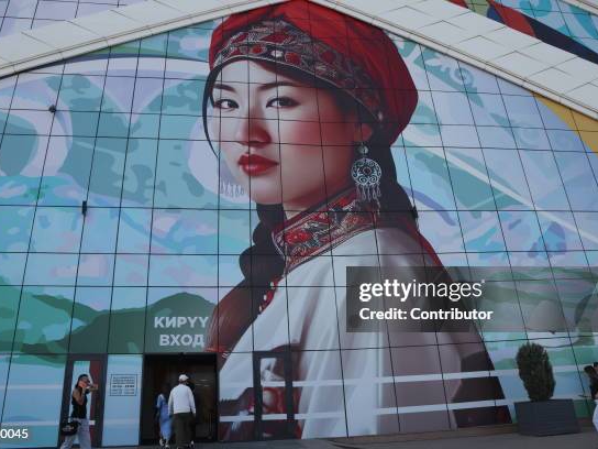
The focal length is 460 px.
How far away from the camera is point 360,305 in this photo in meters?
14.3

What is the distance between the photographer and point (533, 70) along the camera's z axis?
1918 cm

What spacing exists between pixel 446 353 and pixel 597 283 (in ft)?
20.2

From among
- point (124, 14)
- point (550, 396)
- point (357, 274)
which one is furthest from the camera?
point (124, 14)

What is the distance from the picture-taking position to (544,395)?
12271 mm

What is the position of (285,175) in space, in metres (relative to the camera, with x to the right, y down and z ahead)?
(-0.48, -1.68, 15.70)

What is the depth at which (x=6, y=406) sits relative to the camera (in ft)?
38.5

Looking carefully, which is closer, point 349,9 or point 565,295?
point 565,295

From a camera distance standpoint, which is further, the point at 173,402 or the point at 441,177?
the point at 441,177

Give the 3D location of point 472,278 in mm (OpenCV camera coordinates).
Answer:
(5673, 1785, 15210)

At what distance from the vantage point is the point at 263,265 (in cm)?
1433

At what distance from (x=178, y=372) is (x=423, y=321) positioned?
304 inches

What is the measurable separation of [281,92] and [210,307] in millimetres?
8393

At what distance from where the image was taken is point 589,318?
50.0 ft

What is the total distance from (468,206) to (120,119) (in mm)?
12528

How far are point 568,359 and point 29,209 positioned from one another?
17.4m

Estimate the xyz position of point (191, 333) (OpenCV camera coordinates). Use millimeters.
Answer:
(-3119, 3180, 13243)

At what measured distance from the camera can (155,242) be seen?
14.1 metres

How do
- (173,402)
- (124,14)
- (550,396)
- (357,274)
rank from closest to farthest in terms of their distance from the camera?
(173,402)
(550,396)
(357,274)
(124,14)

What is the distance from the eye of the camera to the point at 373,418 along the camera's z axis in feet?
42.4

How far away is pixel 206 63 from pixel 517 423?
1568cm

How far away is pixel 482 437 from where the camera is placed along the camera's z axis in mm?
12532

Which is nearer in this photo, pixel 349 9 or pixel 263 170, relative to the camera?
pixel 263 170
